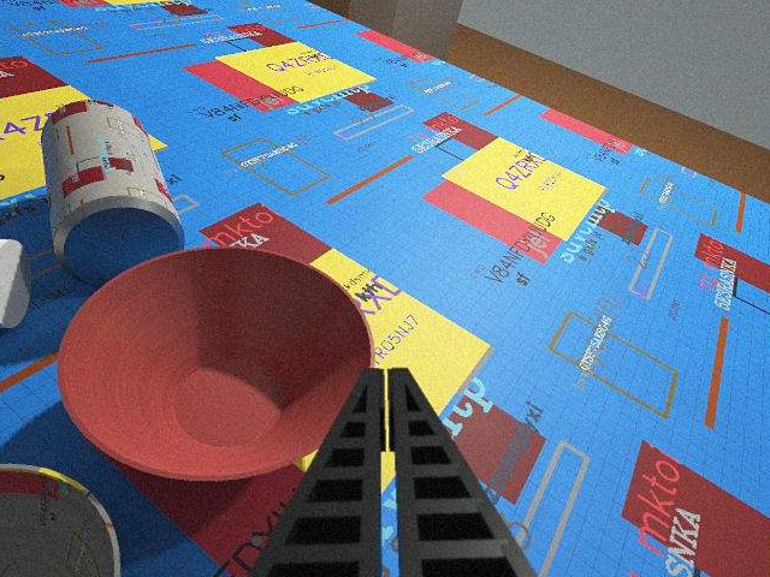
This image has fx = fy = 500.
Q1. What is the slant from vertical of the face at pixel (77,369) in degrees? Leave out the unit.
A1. 32

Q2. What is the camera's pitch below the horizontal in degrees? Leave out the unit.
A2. 41

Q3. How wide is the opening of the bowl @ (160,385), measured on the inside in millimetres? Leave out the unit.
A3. 131

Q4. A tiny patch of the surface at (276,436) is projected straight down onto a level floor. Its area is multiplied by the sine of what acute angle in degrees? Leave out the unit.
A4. 41

